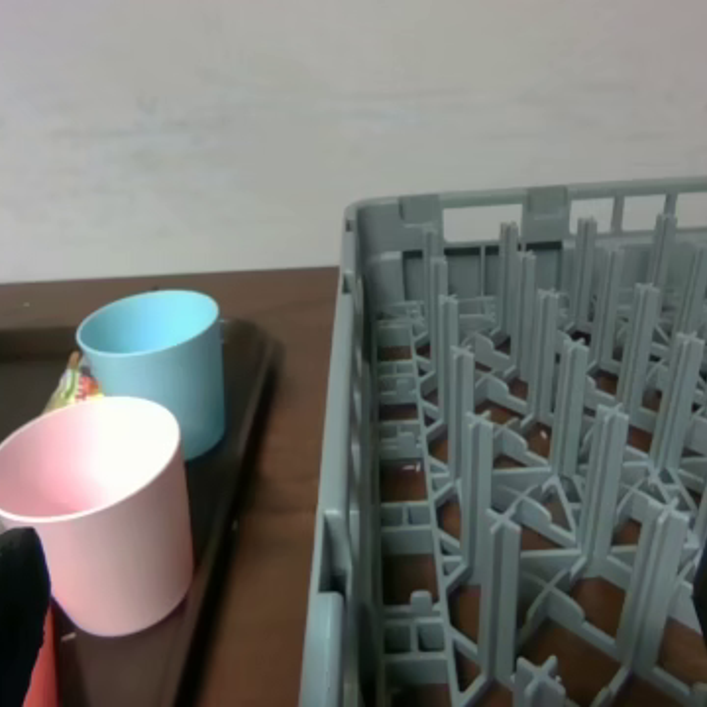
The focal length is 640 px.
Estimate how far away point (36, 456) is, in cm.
27.3
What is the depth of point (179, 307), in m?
0.382
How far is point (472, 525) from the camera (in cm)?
28.7
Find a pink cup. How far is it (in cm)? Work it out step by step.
Position in the image: (81, 480)
Endpoints: (48, 415), (181, 600)
Span in pixels = √((181 − 48)² + (600 − 415)²) = 228 px
Real span ≈ 10.0 cm
Depth = focal length × real span ÷ span in pixels = 640 × 10.0 ÷ 228 = 28.1 cm
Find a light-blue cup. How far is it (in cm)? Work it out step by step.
Position in the image: (138, 364)
Endpoints: (98, 380), (223, 371)
Span in pixels = √((223 − 98)² + (380 − 371)²) = 125 px
Real span ≈ 6.6 cm
Depth = focal length × real span ÷ span in pixels = 640 × 6.6 ÷ 125 = 33.8 cm
